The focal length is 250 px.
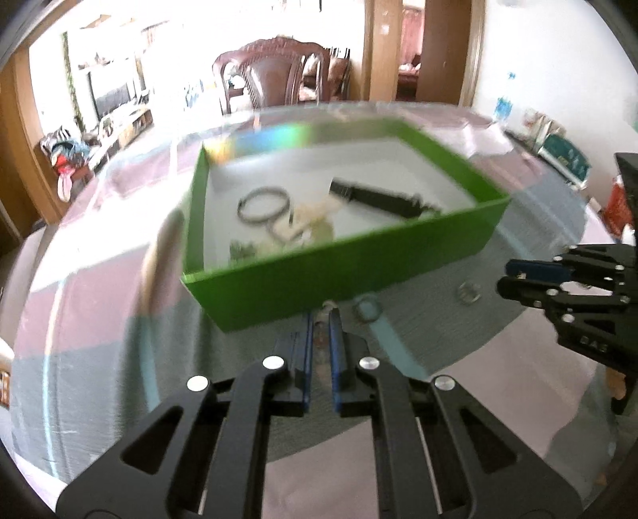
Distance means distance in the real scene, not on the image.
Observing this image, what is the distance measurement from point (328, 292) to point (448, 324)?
0.104 meters

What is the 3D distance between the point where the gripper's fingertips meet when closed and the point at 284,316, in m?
0.059

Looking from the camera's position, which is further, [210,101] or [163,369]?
[210,101]

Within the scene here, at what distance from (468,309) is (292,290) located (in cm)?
15.5

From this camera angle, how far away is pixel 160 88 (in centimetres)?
348.5

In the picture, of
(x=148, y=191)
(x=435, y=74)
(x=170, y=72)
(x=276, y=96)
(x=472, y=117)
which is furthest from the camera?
(x=170, y=72)

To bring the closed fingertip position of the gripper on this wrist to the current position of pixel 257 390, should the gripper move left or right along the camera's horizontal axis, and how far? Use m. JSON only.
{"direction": "left", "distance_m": 0.019}

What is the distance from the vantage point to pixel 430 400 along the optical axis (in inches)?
2.49

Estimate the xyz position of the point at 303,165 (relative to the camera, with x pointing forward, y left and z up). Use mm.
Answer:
(315, 21, 118)

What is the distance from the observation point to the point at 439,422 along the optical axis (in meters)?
0.052

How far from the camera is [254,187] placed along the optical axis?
0.298 metres

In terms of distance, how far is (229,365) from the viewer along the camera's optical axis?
15.8cm

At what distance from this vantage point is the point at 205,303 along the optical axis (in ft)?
0.465

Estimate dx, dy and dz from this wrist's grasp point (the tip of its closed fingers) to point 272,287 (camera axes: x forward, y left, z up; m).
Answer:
(0.020, 0.029, 0.014)

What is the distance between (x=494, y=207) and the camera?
0.173 m

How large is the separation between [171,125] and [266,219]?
13.727ft

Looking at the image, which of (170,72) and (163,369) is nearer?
(163,369)

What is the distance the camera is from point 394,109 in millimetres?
577

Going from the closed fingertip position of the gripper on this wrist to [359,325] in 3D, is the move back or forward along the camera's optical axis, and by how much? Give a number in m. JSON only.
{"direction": "forward", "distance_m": 0.050}

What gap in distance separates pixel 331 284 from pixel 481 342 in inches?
5.45

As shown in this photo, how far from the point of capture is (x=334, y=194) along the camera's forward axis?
0.943 ft

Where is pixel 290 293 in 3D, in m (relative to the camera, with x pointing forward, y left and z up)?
(0.161, 0.019, -0.027)

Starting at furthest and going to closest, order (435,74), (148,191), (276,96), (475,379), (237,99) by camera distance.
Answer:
(237,99), (435,74), (276,96), (148,191), (475,379)

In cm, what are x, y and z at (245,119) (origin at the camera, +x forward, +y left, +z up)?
(46.4, 16.2, 29.4)

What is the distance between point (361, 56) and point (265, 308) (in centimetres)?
235.8

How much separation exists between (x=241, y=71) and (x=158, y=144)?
48.5cm

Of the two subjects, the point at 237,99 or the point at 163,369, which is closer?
the point at 163,369
